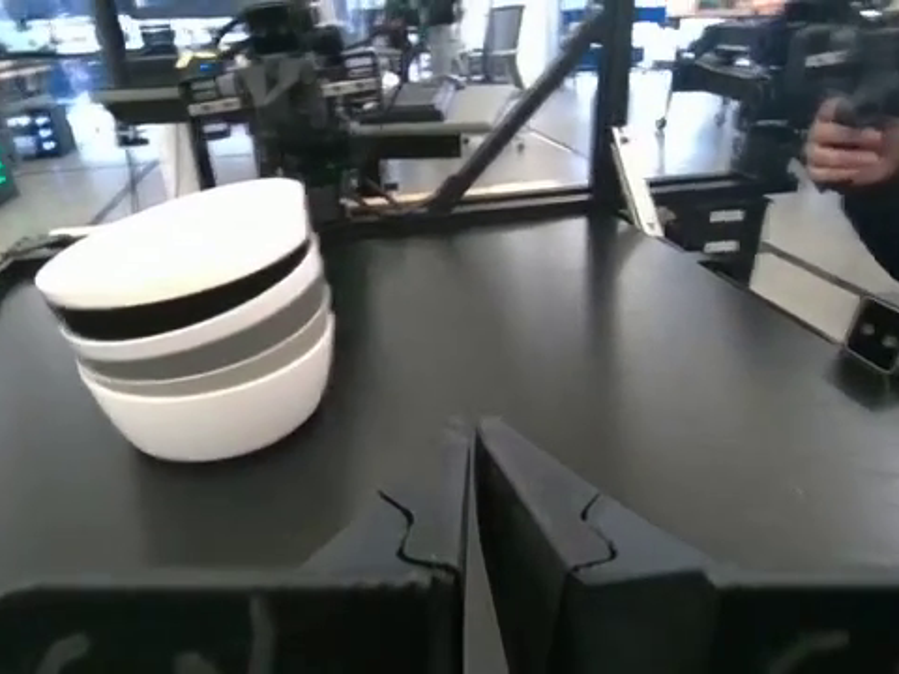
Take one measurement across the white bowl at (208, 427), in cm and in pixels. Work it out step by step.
Physical size: about 13.0 cm
Edge pixels: (114, 426), (326, 377)
Apparent size = sqrt((326 - 114)^2 + (426 - 377)^2) = 218 px
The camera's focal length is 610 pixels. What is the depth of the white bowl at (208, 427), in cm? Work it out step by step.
Distance = focal length * physical size / apparent size = 610 * 13.0 / 218 = 36.4 cm
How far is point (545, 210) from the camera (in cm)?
79.1
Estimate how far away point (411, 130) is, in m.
1.111
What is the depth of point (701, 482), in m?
0.342
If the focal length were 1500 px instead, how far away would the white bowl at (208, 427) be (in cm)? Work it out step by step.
Distance = focal length * physical size / apparent size = 1500 * 13.0 / 218 = 89.4 cm
